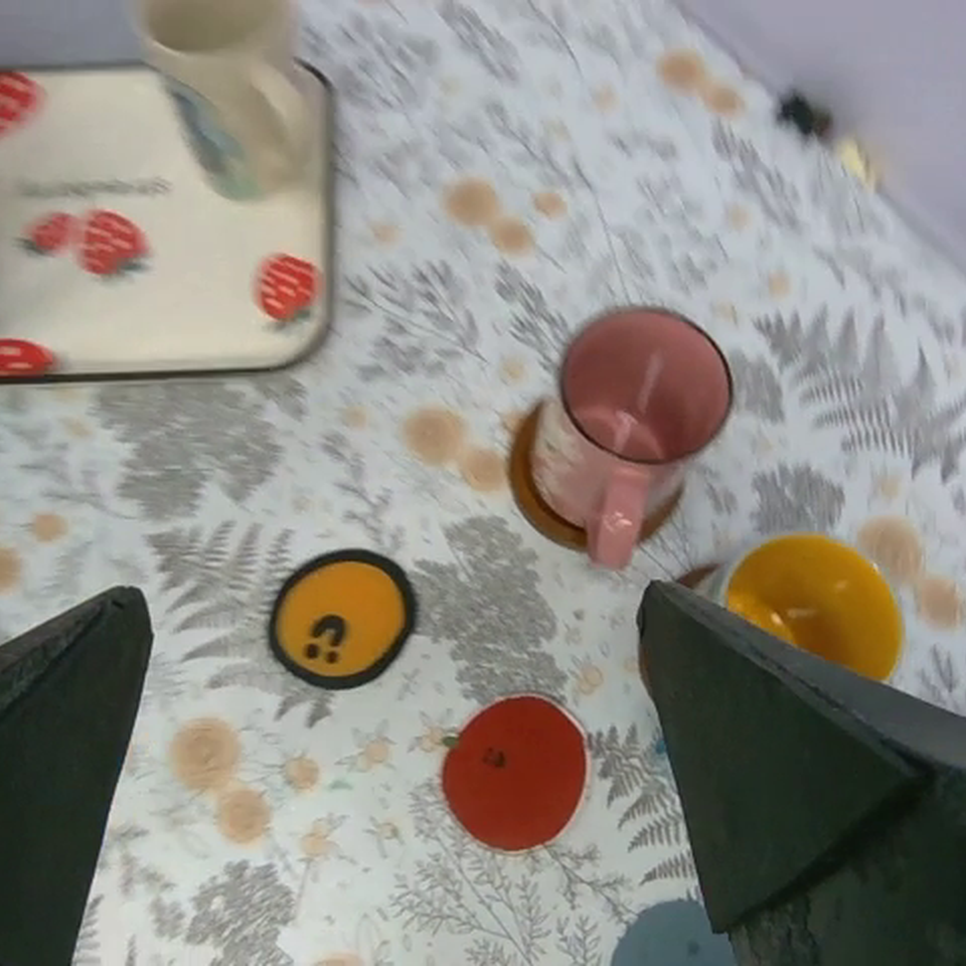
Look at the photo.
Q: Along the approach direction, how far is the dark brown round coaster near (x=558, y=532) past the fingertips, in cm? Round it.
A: 24 cm
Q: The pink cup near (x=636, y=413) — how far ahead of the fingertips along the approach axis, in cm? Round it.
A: 26 cm
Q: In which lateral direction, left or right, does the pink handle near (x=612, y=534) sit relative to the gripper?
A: Right
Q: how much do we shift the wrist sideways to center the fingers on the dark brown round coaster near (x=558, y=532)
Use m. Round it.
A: Right by 0.10 m
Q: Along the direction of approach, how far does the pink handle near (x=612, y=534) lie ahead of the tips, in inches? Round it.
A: 7 in
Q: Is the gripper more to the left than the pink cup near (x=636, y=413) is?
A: Yes
